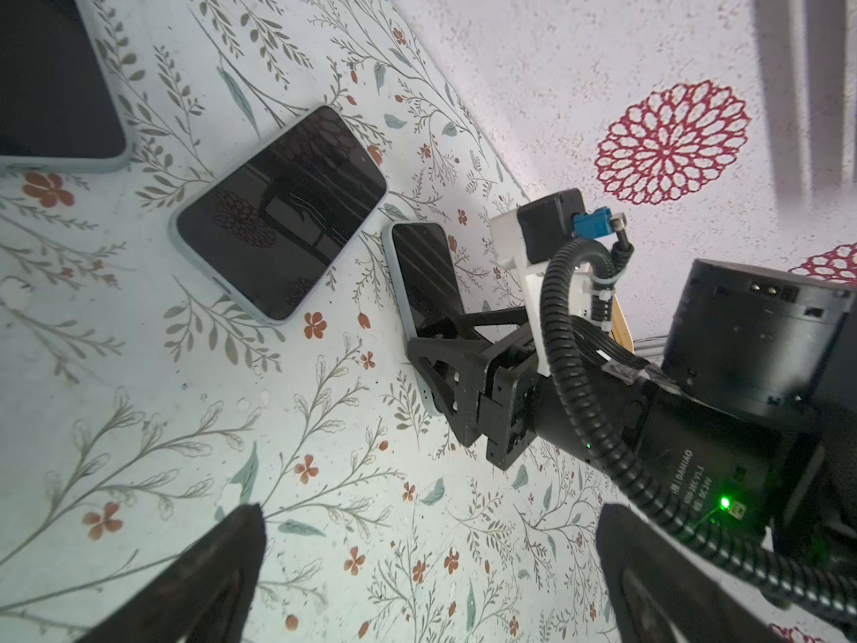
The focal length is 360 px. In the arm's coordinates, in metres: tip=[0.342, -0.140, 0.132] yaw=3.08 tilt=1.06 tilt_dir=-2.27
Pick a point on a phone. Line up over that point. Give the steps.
Phone: pixel (267, 229)
Going straight down, the gripper lands at: (233, 489)
Gap right in the picture ≈ -0.006 m (as if seen from straight overhead; perspective puts the point's pixel right of the landing spot)
Gap up in the picture ≈ 0.130 m
Picture right, in the arm's axes = (cos(yaw), sin(yaw)) = (cos(3.08), sin(3.08)) = (-0.998, 0.062)
Picture up, in the arm's axes = (-sin(yaw), cos(yaw)) = (-0.062, -0.998)
Move = gap right * picture right + gap up * picture up = -0.006 * (-0.998, 0.062) + 0.130 * (-0.062, -0.998) = (-0.002, -0.130) m
Target = tip + move = (0.342, -0.140) + (-0.002, -0.130) = (0.340, -0.270) m
Length of the move = sqrt((-0.002)^2 + (-0.130)^2) = 0.130 m
Lined up before moving (within 0.02 m)? 0.130 >= 0.02, so no
